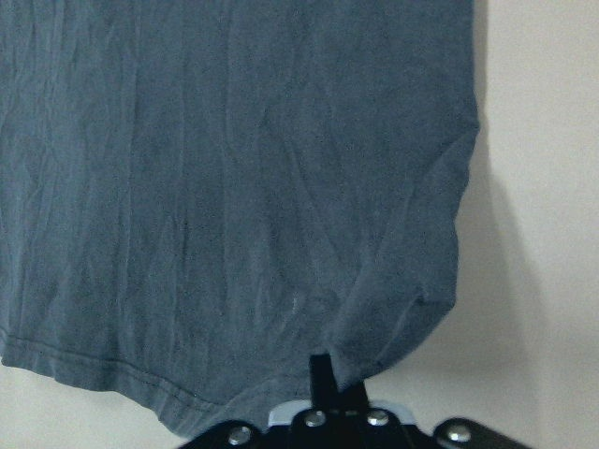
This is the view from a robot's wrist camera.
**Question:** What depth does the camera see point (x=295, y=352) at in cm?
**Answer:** approximately 21.7 centimetres

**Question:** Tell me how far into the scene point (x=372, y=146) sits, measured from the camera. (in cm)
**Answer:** approximately 20.1 centimetres

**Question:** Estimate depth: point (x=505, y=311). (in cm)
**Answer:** approximately 18.2 centimetres

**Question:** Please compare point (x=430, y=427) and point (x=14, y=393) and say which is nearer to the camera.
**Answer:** point (x=430, y=427)

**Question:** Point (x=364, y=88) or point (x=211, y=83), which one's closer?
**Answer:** point (x=364, y=88)

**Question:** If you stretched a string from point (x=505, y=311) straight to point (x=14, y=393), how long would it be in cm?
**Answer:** approximately 37.6 centimetres

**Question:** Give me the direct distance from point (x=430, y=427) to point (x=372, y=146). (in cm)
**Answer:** approximately 13.1 centimetres

